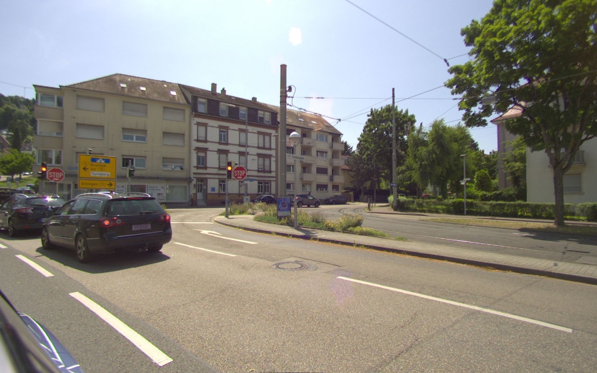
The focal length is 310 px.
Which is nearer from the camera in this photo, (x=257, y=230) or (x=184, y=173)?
(x=257, y=230)

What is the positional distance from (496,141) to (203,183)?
3912 cm

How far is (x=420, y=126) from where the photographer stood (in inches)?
1201

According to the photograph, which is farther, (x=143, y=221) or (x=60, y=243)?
(x=60, y=243)

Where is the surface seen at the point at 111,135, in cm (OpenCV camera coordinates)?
(-2013, -537, 3431)

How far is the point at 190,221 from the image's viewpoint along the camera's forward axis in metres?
17.6

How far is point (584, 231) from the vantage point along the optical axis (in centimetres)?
1276

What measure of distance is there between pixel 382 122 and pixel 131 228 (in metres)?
37.7

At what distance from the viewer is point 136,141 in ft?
131

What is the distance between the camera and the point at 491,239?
11.2 m

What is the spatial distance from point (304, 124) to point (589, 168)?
36.6 m

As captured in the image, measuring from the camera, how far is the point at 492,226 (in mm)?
15435

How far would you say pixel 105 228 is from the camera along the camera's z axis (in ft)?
20.8

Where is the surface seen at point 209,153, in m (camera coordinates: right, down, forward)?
(-10.86, -4.07, 40.00)

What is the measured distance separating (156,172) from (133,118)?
21.2 feet

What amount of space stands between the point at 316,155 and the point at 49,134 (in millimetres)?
35082

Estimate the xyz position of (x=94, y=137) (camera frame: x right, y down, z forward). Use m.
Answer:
(-21.64, -5.08, 33.66)

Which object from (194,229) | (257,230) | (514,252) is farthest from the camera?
(194,229)

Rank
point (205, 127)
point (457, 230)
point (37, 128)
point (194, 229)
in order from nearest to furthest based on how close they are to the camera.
point (194, 229) < point (457, 230) < point (37, 128) < point (205, 127)

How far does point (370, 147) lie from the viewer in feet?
136

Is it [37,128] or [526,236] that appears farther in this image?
[37,128]

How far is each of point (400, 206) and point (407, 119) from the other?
51.0ft

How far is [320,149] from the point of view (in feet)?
171
